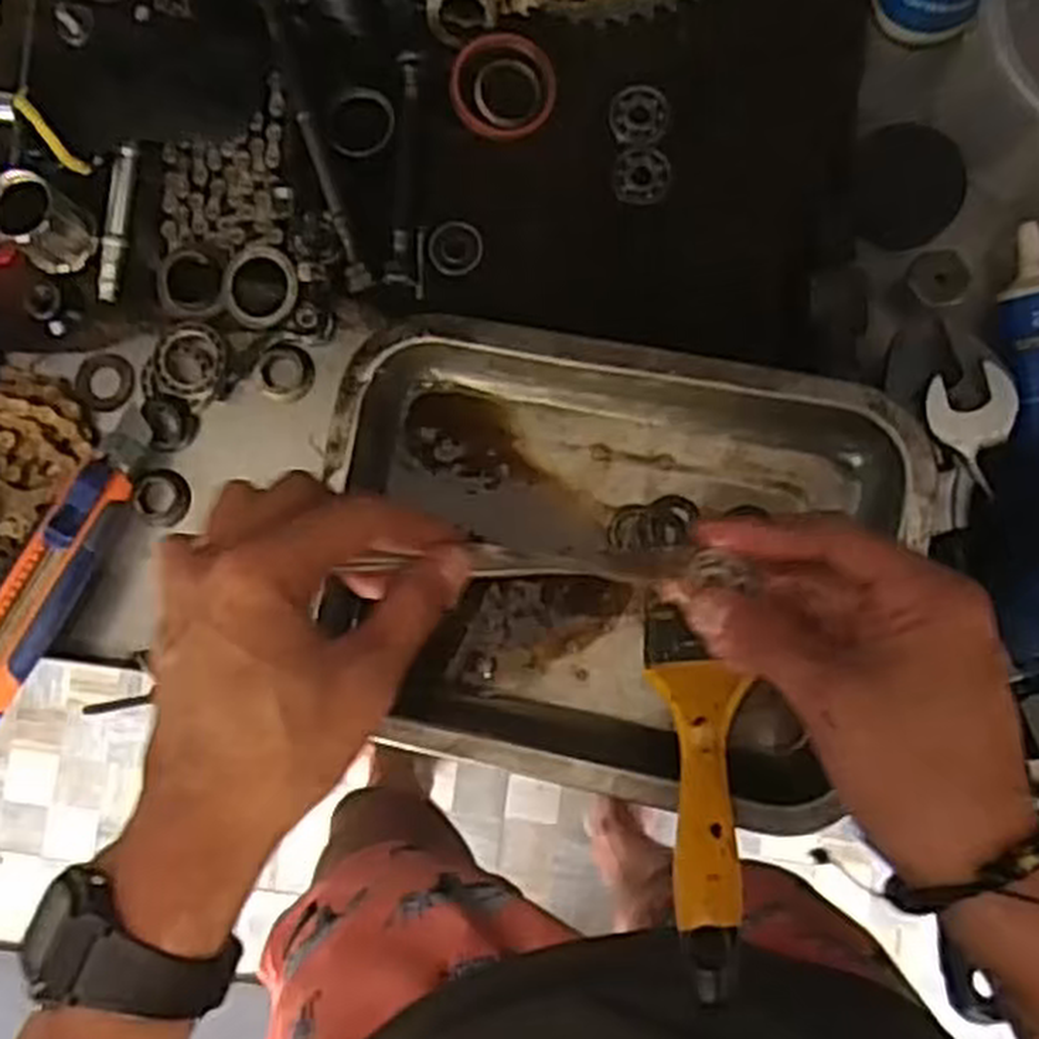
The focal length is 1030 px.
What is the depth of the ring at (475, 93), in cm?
49.0
